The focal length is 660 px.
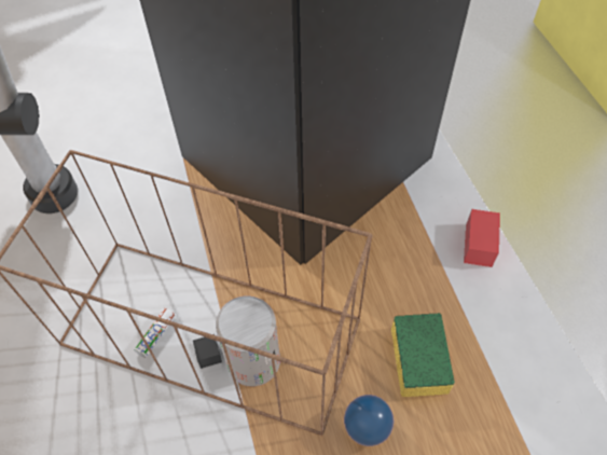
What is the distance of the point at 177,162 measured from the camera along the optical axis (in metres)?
0.990

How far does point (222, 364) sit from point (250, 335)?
0.131 meters

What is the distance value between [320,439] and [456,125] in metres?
1.638

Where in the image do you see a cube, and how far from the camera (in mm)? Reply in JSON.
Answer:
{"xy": [207, 352], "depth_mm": 798}

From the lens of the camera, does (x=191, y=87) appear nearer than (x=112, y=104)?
Yes

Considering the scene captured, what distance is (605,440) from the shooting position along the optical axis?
765 millimetres

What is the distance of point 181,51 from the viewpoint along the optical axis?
74.9 centimetres

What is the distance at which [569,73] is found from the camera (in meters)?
2.335

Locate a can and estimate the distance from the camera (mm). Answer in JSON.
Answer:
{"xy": [251, 331], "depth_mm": 711}

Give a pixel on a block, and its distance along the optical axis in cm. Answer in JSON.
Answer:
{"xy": [482, 237], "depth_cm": 86.7}

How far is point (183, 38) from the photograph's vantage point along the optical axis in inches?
28.46

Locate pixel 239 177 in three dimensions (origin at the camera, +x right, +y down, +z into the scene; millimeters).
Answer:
(-83, -66, 859)

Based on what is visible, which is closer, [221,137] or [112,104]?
[221,137]

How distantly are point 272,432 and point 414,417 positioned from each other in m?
0.170

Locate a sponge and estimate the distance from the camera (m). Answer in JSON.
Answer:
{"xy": [422, 355], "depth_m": 0.782}

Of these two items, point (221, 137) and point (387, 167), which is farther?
point (387, 167)

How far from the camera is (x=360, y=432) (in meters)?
0.727

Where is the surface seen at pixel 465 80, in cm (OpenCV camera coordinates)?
(57.2, -52.1, 232.5)

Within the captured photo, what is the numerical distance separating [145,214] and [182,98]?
19.2cm

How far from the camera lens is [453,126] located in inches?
87.07

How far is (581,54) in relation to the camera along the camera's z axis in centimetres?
226.3
